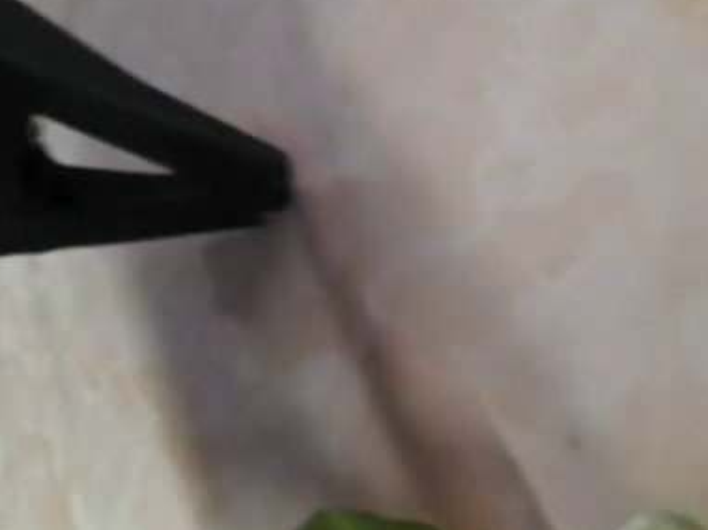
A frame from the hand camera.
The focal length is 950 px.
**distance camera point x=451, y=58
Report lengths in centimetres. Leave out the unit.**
17

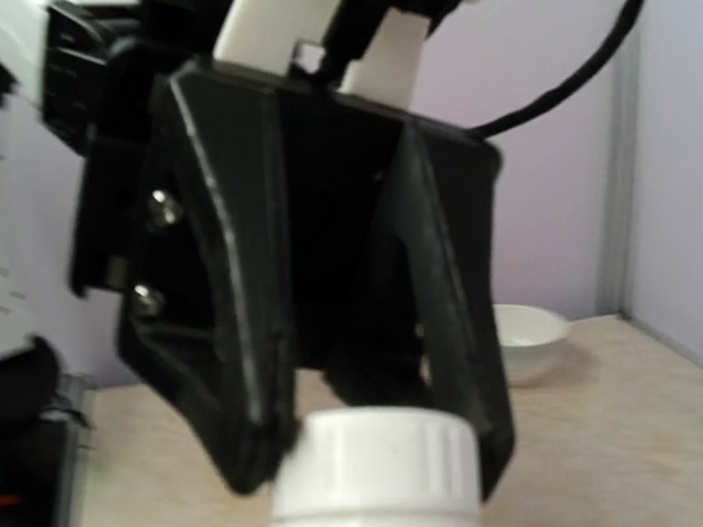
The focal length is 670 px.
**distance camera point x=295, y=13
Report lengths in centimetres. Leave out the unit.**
15

